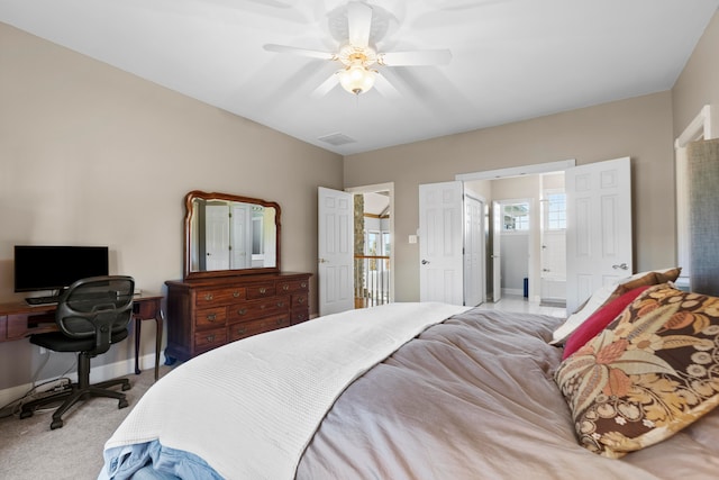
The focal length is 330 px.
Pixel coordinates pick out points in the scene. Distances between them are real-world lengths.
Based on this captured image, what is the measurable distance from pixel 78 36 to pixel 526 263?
315 inches

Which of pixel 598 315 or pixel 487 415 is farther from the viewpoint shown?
pixel 598 315

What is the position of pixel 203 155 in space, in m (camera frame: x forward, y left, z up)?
(3.66, 1.74, 0.94)

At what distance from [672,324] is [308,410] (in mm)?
1011

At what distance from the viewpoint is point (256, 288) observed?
3523mm

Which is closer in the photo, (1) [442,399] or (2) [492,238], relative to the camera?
(1) [442,399]

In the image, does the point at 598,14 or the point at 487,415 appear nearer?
the point at 487,415

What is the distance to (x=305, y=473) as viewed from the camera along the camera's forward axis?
795 mm

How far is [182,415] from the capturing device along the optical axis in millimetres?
990

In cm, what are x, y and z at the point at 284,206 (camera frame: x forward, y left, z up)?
(462, 105, 48)

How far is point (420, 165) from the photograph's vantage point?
196 inches

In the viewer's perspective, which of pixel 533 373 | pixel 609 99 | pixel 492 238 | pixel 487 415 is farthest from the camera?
pixel 492 238

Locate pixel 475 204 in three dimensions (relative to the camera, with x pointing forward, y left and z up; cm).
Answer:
(632, -224, 69)

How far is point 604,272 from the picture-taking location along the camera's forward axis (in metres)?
3.52

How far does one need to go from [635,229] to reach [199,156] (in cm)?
480

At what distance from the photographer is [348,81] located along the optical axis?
7.89 feet

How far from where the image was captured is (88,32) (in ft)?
8.17

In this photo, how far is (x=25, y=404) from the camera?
2.34m

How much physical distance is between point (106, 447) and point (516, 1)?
311 centimetres

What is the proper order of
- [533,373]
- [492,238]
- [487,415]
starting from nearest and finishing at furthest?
1. [487,415]
2. [533,373]
3. [492,238]

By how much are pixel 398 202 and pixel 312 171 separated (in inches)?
55.9

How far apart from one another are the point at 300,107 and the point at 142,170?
1752mm

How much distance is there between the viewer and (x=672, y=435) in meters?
0.71
